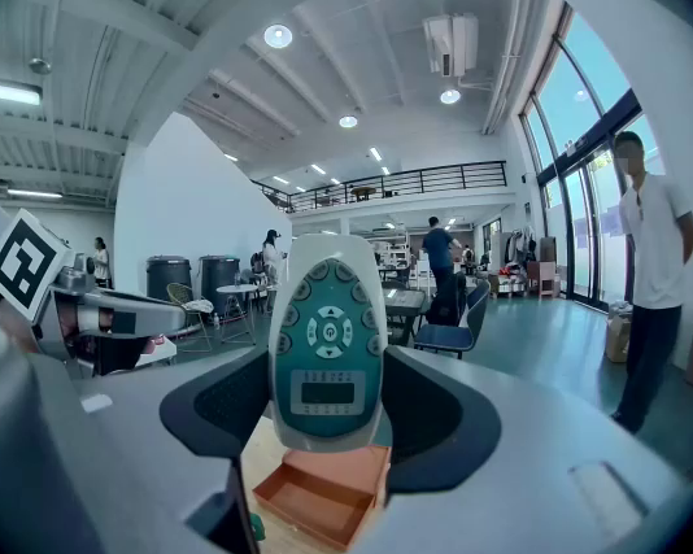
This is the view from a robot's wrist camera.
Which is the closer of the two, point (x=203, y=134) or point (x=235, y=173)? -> Pretty sure it's point (x=203, y=134).
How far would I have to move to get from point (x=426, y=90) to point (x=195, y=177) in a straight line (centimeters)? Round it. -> Close to 621 cm.
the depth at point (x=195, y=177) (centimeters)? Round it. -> Maybe 247 cm.
